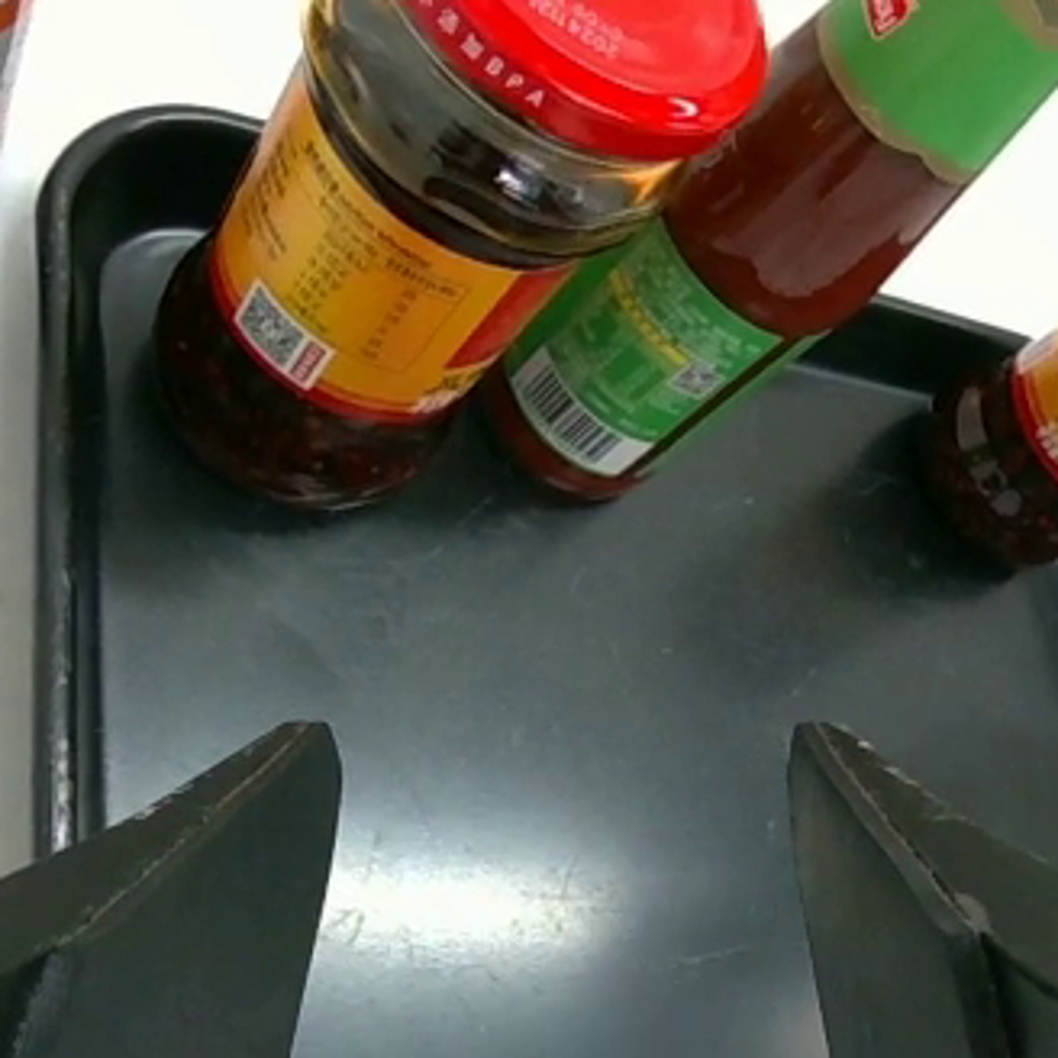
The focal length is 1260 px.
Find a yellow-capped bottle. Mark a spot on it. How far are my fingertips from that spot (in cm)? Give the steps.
Where the fingertips would meet: pixel (558, 752), depth ≈ 14.9 cm
Yellow-capped bottle: pixel (927, 62), depth ≈ 20.9 cm
Forward = object depth - fingertip depth = 20.9 - 14.9 = 6.0 cm
Right of the fingertips ≈ 6.0 cm
Down from the fingertips ≈ -10.8 cm
Straight-line distance = sqrt(forward^2 + right^2 + down^2) = sqrt(6.0^2 + 6.0^2 + (-10.8)^2) = 13.7 cm
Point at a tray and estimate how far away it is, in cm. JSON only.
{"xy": [562, 1046], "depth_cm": 26.3}
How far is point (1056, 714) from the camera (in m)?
0.395
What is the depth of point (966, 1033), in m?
0.078
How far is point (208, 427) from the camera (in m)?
0.256
